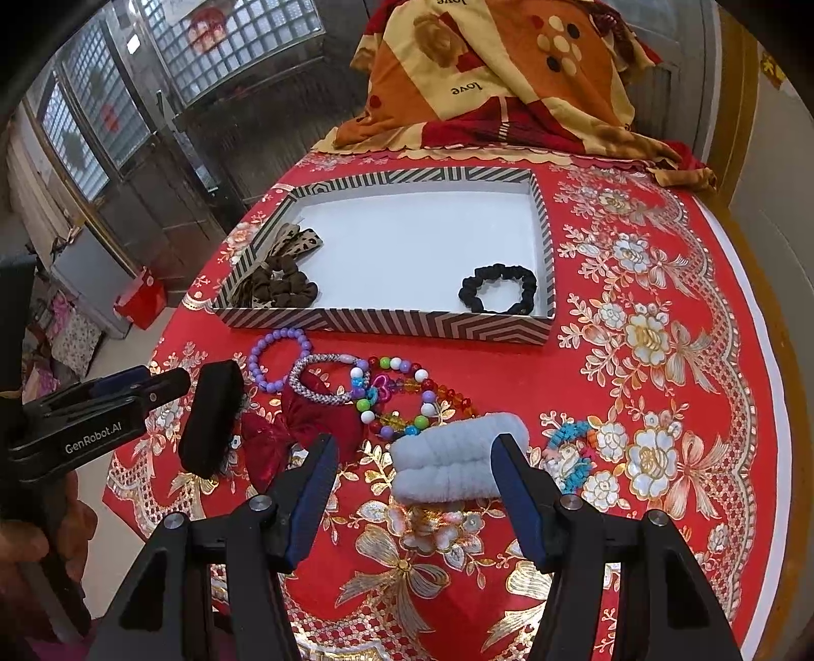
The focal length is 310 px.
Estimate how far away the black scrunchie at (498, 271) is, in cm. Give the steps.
Actual size ≈ 6.4 cm
Edges: (461, 286), (536, 290)
Apparent size = √((536 - 461)² + (290 - 286)²) = 75 px
Depth = focal length × actual size / apparent size = 310 × 6.4 / 75 = 26.5 cm
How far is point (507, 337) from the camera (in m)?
0.23
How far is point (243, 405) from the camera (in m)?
0.26
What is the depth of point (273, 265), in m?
0.31
